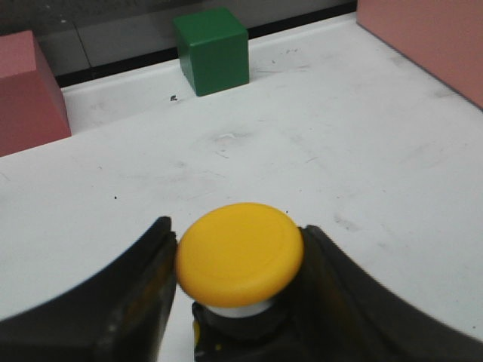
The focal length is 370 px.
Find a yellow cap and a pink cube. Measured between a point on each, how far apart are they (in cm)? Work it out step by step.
Yellow cap: at (240, 254), depth ~ 10.7 cm
Pink cube: at (34, 121), depth ~ 26.2 cm
Difference in the image plane ~ 15.6 cm
Depth difference = 26.2 - 10.7 = 15.5 cm
Straight-line distance = sqrt(difference in the image plane**2 + depth difference**2) = sqrt(15.6**2 + 15.5**2) = 22.0 cm
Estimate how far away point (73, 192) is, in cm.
24.4
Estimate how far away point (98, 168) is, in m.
0.259
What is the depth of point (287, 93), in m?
0.312
